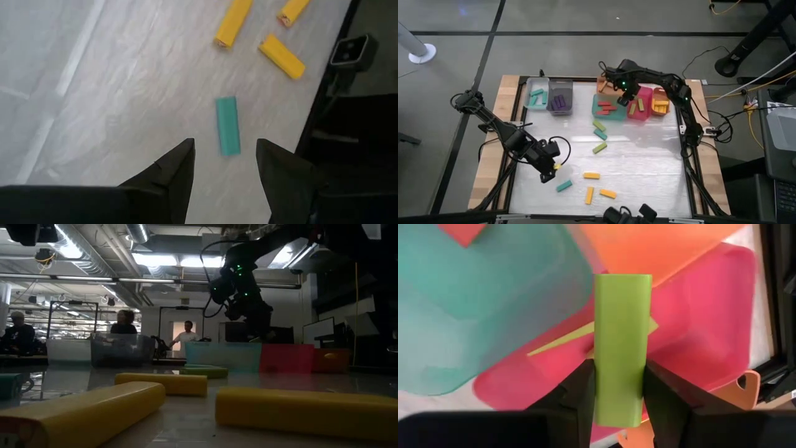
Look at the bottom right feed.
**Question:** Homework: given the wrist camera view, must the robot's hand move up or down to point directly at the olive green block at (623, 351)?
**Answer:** up

